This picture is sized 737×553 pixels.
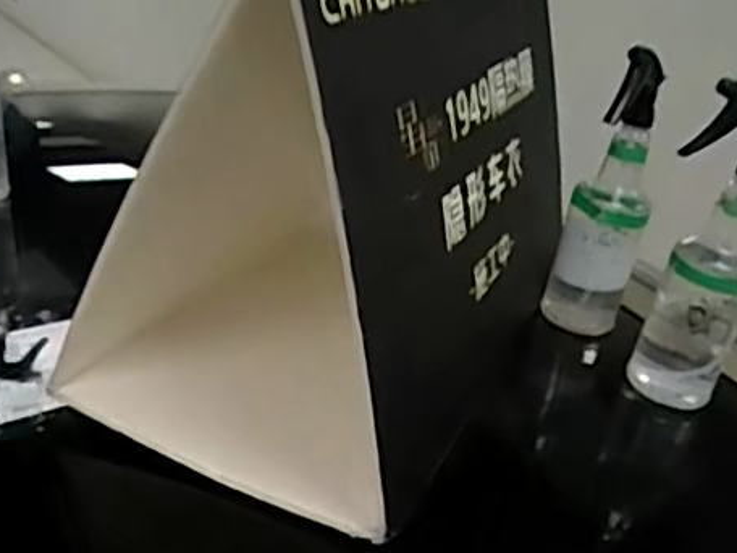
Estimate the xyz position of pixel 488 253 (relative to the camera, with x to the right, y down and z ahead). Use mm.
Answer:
(116, -23, 872)

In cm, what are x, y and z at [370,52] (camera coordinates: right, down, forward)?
(0.2, -15.9, 64.5)

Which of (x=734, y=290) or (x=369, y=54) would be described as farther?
(x=734, y=290)

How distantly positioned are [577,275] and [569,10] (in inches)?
28.17

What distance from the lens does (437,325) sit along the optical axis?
807 mm

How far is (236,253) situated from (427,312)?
0.315 meters

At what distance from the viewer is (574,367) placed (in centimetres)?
105.9

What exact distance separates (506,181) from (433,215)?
0.670 feet

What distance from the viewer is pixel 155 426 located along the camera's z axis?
0.766 m

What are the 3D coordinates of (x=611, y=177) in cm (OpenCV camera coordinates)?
(27.7, -11.3, 102.5)

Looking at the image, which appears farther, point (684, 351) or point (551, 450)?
point (551, 450)

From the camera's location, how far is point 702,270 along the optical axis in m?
0.889

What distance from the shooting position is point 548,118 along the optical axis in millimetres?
1110

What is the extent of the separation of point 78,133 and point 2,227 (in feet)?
2.376

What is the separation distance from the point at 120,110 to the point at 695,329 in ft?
4.135

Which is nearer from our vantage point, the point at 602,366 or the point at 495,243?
the point at 495,243

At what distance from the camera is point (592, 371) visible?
1.056 m

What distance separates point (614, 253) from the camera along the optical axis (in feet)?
3.296

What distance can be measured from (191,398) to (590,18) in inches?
41.72

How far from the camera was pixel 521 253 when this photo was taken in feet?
3.234

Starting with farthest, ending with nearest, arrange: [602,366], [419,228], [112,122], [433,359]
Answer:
1. [112,122]
2. [602,366]
3. [433,359]
4. [419,228]

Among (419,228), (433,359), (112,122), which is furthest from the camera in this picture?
(112,122)

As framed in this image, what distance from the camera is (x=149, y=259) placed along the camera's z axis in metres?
0.996
